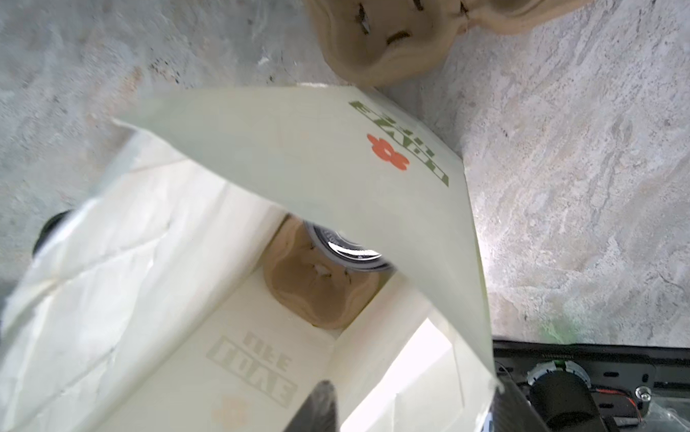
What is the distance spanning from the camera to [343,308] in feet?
1.19

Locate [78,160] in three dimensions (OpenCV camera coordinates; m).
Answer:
(-0.288, -0.059, 0.443)

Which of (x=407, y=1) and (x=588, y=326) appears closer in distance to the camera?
(x=407, y=1)

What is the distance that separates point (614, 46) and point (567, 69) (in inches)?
1.64

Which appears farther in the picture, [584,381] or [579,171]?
[584,381]

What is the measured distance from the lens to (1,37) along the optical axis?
1.382 ft

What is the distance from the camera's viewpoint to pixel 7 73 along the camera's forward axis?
1.420ft

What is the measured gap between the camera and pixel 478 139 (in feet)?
1.03

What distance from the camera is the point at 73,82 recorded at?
1.360 feet

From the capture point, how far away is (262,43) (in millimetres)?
346

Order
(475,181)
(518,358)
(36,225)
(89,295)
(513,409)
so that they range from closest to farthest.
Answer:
(513,409), (89,295), (475,181), (518,358), (36,225)

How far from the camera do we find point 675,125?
261 millimetres

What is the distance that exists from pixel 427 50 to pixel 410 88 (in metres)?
0.07

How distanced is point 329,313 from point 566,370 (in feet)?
0.85

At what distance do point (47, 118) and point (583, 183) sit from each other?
1.861ft

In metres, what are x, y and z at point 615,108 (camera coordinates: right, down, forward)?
(0.246, -0.092, 0.272)

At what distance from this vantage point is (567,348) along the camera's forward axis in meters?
0.35

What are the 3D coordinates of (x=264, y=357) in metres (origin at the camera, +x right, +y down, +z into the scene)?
(-0.063, 0.109, 0.306)

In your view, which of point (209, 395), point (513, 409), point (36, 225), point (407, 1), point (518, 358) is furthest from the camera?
point (36, 225)

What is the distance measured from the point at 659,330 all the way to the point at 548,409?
145 mm

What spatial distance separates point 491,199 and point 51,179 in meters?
0.49

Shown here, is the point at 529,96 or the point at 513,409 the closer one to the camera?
the point at 513,409

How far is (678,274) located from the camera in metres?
0.29
